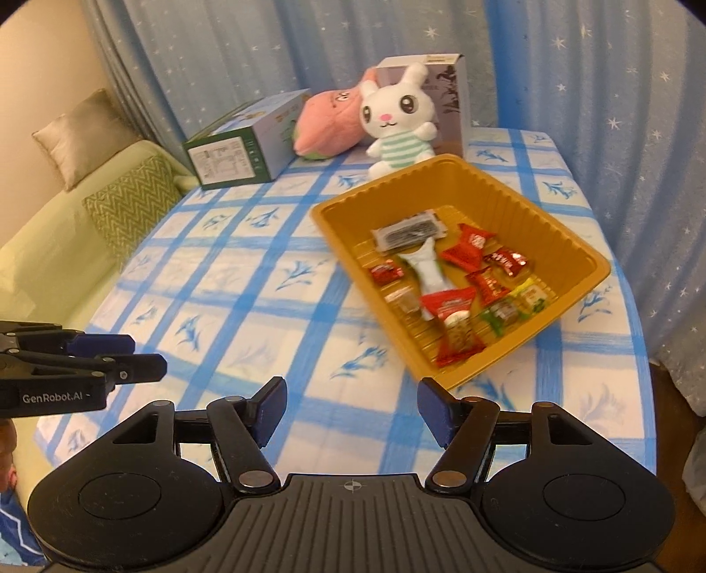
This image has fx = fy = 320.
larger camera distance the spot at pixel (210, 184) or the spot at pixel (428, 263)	The spot at pixel (210, 184)
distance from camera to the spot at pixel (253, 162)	58.1 cm
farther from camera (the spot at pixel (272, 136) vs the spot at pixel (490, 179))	The spot at pixel (272, 136)
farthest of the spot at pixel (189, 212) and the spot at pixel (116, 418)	The spot at pixel (189, 212)
